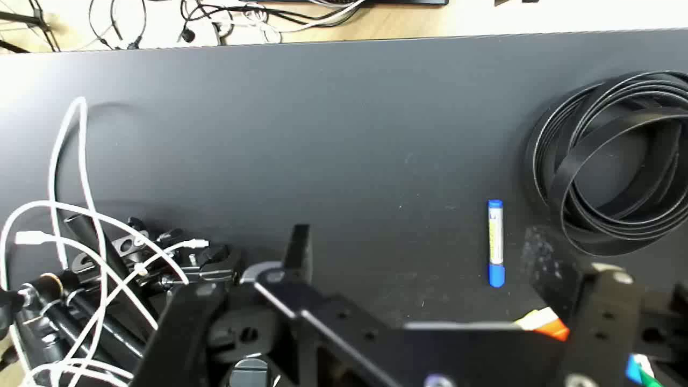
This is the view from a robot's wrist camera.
**Question:** Camera-to-pixel (662, 202) range? Tell me briefly.
**Answer:** Close to 49.1 cm.

**Question:** Camera-to-pixel (620, 75) range? Tell me briefly.
**Answer:** Close to 48.9 cm.

**Question:** Camera-to-pixel (59, 280) range? Tell me briefly.
**Answer:** Close to 49.5 cm.

**Question:** Camera-to-pixel (488, 176) range? Tell me briefly.
**Answer:** Close to 52.7 cm.

**Question:** Camera-to-pixel (58, 33) range? Tell me briefly.
**Answer:** Close to 137.8 cm.

